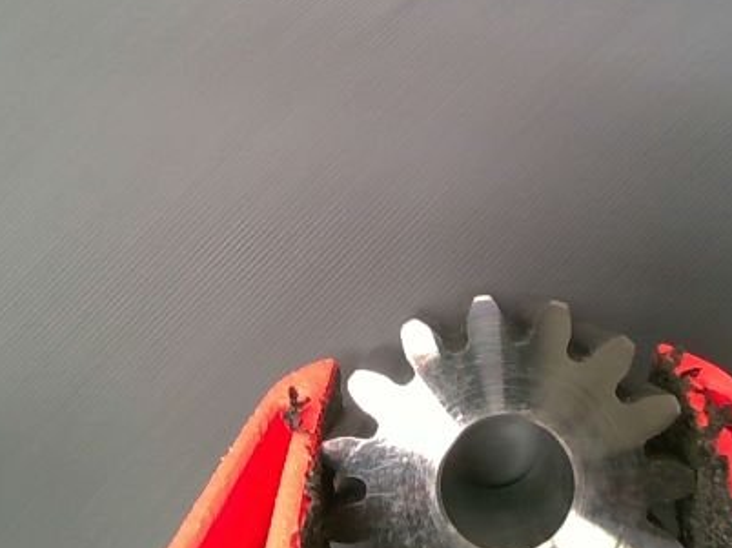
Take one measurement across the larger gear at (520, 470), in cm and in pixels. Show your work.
Actual size ≈ 3.9 cm
Edge pixels: (335, 470), (687, 470)
Size in the image = 687 − 335 = 352 px
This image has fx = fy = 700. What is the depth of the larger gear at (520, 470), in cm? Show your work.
Distance from the camera = focal length × actual size / size in the image = 700 × 3.9 / 352 = 7.8 cm
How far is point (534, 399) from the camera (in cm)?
7.8
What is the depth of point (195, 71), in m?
0.110
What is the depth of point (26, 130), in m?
0.110
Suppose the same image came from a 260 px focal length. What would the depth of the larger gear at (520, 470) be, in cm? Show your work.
Distance from the camera = focal length × actual size / size in the image = 260 × 3.9 / 352 = 2.9 cm
